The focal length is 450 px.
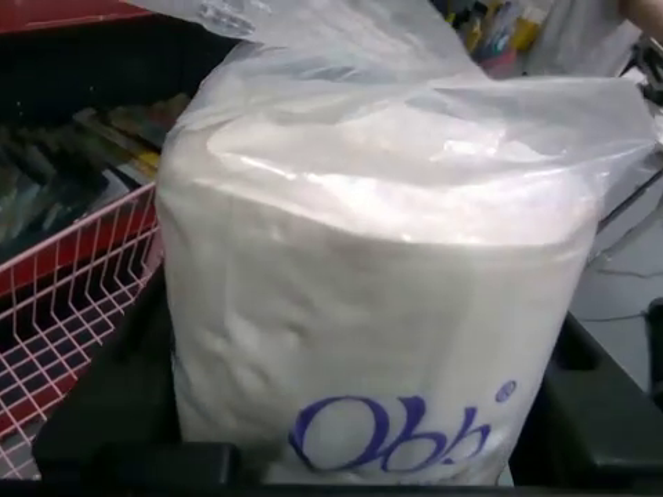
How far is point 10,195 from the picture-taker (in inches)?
27.34

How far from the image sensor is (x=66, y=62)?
826 millimetres

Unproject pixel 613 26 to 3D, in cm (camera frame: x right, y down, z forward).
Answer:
(82.7, -65.2, 138.2)

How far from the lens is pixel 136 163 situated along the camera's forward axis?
34.18 inches

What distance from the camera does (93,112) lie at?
0.903m

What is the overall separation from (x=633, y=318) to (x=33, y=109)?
2106mm

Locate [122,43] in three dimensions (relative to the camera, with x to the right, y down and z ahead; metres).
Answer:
(-0.425, -0.418, 0.889)

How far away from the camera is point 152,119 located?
3.124 ft

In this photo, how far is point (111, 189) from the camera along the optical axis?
80.5 centimetres

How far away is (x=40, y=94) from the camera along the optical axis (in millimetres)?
818

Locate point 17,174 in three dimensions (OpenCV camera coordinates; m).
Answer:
(-0.531, -0.125, 0.727)

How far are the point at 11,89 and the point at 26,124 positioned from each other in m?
0.072

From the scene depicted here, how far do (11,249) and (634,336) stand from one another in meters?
2.034

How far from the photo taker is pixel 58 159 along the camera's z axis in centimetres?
79.1

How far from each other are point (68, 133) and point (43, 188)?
17.7 cm

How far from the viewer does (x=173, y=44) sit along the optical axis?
98.5 centimetres

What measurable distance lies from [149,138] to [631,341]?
182.9 centimetres
